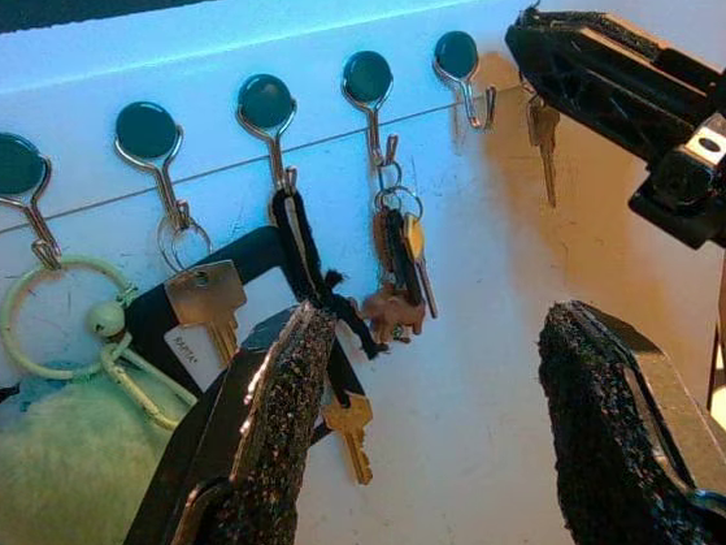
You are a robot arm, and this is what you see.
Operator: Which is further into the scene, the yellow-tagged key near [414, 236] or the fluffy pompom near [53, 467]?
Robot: yellow-tagged key
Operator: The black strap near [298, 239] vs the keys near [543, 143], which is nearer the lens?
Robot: black strap
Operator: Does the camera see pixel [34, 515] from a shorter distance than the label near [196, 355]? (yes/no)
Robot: Yes.
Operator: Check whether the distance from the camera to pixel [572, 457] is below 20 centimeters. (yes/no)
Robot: Yes.
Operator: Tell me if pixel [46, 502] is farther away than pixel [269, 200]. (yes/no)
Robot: No.
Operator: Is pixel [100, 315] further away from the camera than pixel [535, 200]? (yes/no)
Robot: No.
